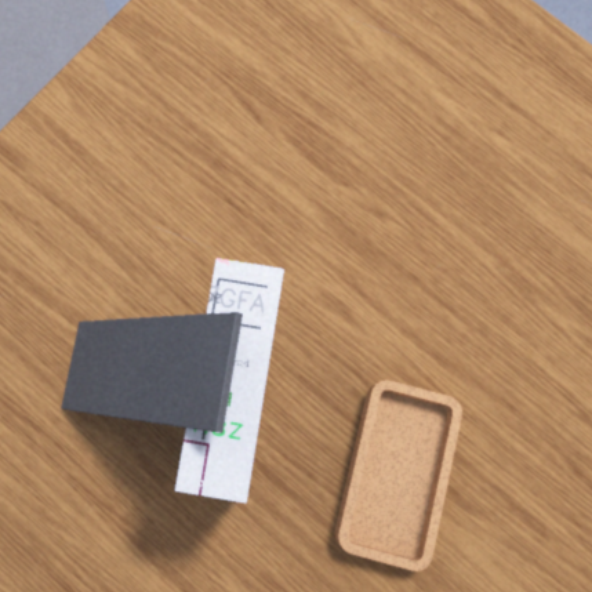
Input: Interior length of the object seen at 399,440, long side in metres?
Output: 0.088m.
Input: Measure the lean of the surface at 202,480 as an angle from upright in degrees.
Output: 90°.
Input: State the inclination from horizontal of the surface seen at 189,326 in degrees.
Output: 51°.
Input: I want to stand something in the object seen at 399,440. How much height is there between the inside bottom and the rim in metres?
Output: 0.011m.
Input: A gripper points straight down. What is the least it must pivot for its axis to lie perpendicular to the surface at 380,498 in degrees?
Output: 0°.
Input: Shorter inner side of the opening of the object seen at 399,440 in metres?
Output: 0.042m.
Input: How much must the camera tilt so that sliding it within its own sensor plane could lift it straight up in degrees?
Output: 77°.
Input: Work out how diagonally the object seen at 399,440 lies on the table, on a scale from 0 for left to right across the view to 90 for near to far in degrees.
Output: 76°.
